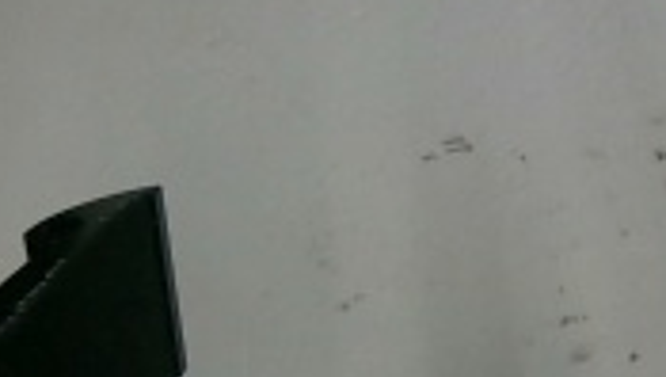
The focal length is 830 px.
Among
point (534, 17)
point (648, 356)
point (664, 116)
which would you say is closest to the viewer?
point (648, 356)

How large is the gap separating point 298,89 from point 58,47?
0.278ft

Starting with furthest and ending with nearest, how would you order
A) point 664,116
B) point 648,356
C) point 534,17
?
point 534,17 → point 664,116 → point 648,356

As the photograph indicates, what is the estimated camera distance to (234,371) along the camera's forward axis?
24.5 centimetres

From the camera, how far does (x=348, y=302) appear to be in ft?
0.810

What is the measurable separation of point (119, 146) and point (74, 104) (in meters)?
0.023

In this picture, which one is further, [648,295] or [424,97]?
[424,97]

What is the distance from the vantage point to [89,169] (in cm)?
27.8

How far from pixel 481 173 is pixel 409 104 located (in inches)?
1.33

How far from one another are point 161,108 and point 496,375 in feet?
0.453

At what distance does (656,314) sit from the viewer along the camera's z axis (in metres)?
0.229

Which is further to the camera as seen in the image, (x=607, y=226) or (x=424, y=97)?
(x=424, y=97)

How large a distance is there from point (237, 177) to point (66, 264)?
185 mm

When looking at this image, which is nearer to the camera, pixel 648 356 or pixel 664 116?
pixel 648 356

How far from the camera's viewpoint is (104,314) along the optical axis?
8.9 centimetres

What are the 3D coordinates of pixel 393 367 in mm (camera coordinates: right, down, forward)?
(18, 51, 237)

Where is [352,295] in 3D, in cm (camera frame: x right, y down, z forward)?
(0.7, 3.1, 24.8)

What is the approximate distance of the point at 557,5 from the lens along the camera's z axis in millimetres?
274

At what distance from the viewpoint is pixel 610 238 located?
0.240 meters

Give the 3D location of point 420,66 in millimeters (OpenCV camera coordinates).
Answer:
(30, -41, 273)

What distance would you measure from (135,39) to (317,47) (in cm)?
6.3

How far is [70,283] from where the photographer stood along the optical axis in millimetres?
84

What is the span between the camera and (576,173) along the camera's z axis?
250 millimetres
